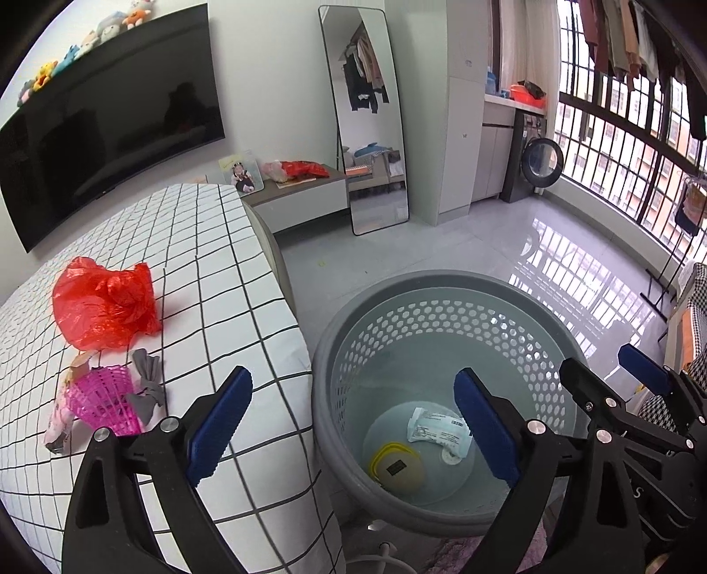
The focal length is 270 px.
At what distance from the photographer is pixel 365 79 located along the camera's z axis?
113.4 centimetres

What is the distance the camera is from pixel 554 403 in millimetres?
210

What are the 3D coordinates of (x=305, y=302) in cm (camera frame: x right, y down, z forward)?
(-22.2, 3.3, 122.7)

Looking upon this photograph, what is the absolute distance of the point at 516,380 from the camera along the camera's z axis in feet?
0.922

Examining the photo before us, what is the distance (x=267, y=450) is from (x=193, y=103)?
1420 mm

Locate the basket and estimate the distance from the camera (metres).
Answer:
(442, 283), 0.292 metres

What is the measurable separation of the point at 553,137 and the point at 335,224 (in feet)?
7.174

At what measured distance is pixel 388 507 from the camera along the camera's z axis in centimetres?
12.6

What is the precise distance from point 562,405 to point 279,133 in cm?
155.4

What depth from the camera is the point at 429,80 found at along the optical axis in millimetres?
1089

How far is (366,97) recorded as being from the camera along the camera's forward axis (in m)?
1.197

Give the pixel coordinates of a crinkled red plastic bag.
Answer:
(106, 305)

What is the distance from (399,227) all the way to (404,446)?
1.479 metres

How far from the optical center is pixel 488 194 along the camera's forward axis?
6.128 ft

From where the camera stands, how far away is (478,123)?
1.290 meters

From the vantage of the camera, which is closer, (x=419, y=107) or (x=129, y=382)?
(x=129, y=382)

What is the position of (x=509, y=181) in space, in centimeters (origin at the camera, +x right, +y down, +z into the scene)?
(128.3, -94.2, 183.4)

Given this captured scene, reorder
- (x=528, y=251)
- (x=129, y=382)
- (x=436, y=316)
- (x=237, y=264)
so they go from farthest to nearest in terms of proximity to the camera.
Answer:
(x=528, y=251), (x=436, y=316), (x=237, y=264), (x=129, y=382)

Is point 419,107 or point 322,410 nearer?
point 322,410

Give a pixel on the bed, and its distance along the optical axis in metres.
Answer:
(186, 274), 0.265 metres
